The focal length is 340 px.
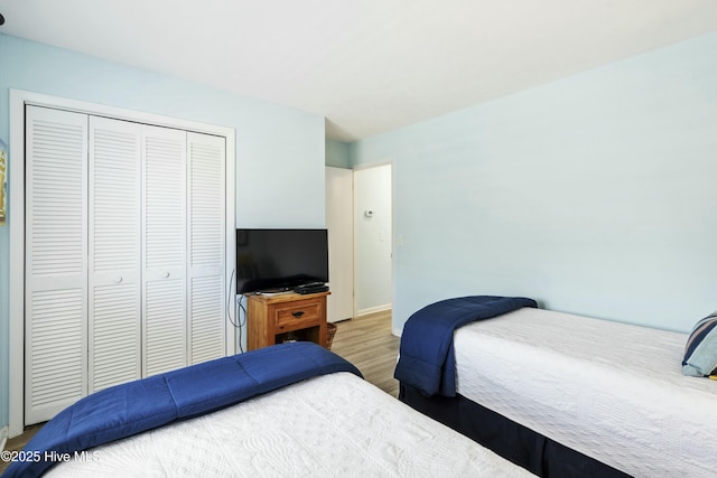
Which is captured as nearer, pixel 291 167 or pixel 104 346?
pixel 104 346

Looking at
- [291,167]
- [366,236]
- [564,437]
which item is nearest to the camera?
[564,437]

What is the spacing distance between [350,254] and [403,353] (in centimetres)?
244

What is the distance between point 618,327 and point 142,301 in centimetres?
332

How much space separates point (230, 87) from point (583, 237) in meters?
3.06

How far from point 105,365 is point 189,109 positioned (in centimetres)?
201

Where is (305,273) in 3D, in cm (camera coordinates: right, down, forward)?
(-48, 32, 312)

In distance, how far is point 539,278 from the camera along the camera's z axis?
9.40 feet

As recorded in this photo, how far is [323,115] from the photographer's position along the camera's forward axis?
11.5ft

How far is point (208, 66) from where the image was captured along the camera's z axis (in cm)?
247

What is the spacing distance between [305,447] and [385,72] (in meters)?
2.45

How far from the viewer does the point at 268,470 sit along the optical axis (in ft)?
2.97

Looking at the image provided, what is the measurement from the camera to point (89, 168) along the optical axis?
2.35 meters

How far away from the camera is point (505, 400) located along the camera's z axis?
1.88 m

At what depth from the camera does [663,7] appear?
5.99ft

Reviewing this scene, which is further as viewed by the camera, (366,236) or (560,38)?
(366,236)

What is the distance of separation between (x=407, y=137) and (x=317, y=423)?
11.0ft

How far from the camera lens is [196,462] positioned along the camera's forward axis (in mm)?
930

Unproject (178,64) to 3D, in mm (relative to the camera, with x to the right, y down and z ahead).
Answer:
(-1285, -1249, 2445)

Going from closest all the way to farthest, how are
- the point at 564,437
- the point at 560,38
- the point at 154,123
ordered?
the point at 564,437 < the point at 560,38 < the point at 154,123

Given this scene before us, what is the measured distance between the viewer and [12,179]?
2082mm

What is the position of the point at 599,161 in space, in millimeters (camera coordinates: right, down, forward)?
(1773, -568, 2514)
